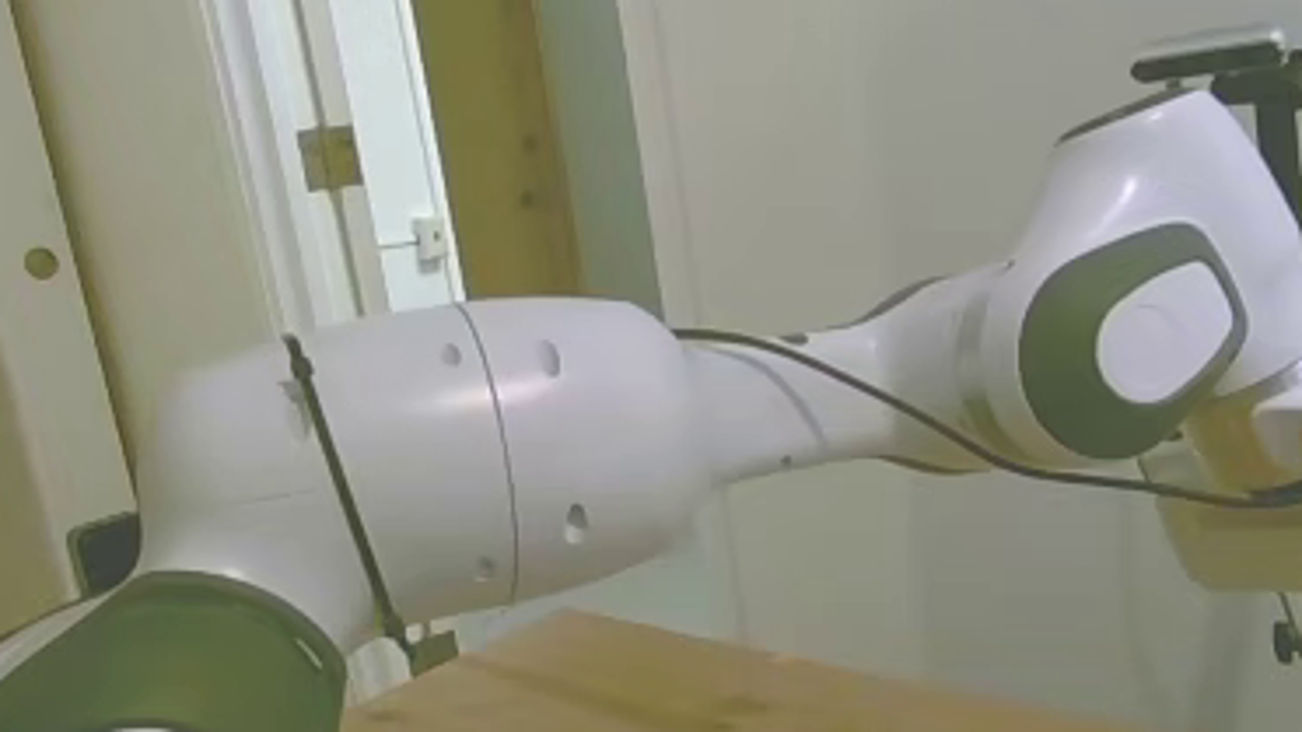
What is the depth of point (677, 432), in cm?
48.2
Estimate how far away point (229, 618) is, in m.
0.399
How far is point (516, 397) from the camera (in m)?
0.449
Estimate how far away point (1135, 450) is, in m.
0.561
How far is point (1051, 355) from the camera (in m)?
0.542
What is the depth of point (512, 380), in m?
0.451
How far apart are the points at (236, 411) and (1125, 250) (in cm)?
34.1
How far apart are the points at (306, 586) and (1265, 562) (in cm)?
46.5
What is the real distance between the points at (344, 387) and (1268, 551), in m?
0.454
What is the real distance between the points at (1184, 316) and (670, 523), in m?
0.226
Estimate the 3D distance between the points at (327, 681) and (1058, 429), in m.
0.295
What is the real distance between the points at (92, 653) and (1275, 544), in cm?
52.1
